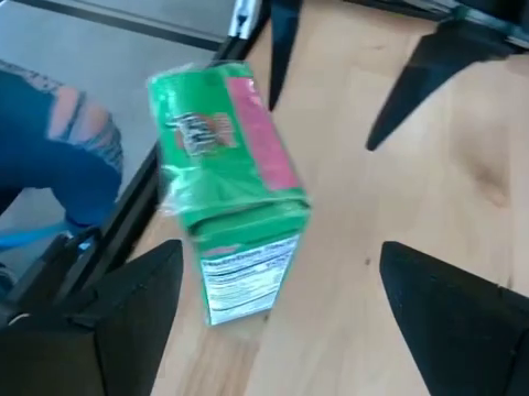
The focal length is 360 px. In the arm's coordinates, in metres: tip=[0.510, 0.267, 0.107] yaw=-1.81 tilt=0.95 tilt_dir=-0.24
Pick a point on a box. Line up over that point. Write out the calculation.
Box: at (230, 198)
Where the gripper would land: (268, 340)
Error right in the picture ≈ -0.017 m
Error up in the picture ≈ 0.015 m
Picture right, in the arm's axes = (cos(yaw), sin(yaw)) = (cos(-1.81), sin(-1.81)) = (-0.237, -0.972)
Picture up, in the arm's axes = (-sin(yaw), cos(yaw)) = (0.972, -0.237)
Move = error right × picture right + error up × picture up = -0.017 × (-0.237, -0.972) + 0.015 × (0.972, -0.237) = (0.019, 0.013) m
New position = tip + move = (0.510, 0.267) + (0.019, 0.013) = (0.529, 0.280) m
Distance to move = √(0.019² + 0.013²) = 0.023 m
Lined up before the move (within 0.02 m)? 0.023 ≥ 0.02, so no
